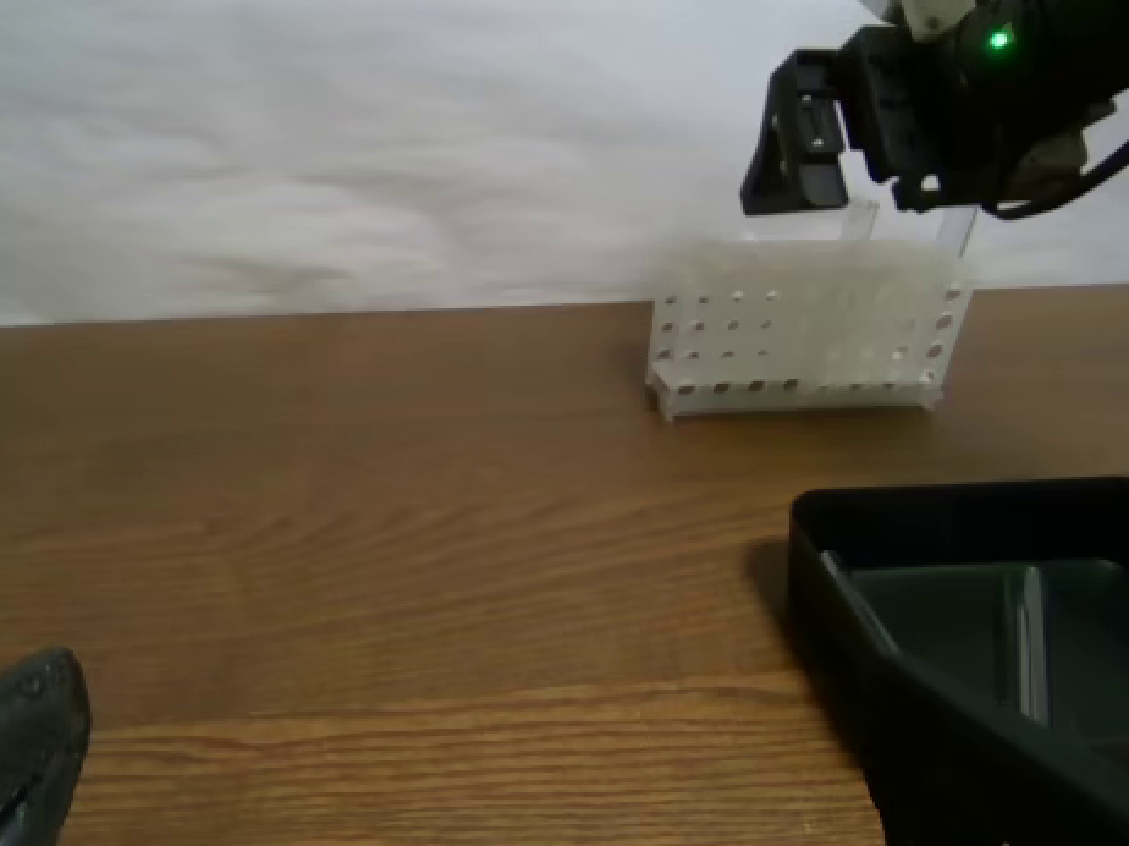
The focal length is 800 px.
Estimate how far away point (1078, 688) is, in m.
0.31
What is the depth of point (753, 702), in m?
0.30
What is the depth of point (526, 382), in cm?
53.0
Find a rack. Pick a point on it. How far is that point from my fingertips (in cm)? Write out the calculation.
Where the fingertips would meet: pixel (468, 701), depth ≈ 9.6 cm
Rack: pixel (814, 343), depth ≈ 47.5 cm
Forward = object depth - fingertip depth = 47.5 - 9.6 = 37.9 cm
Right of the fingertips ≈ 21.0 cm
Down from the fingertips ≈ -7.4 cm
Straight-line distance = √(forward² + right² + down²) = √(37.9² + 21.0² + (-7.4)²) = 44.0 cm
